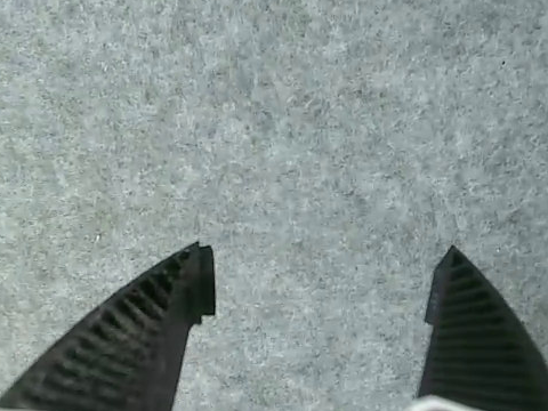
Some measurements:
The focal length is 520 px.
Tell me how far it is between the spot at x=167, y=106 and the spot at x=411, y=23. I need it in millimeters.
102mm.
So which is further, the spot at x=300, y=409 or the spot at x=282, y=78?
The spot at x=300, y=409.
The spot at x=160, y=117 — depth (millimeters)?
214mm.
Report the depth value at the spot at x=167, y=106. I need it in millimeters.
212mm.
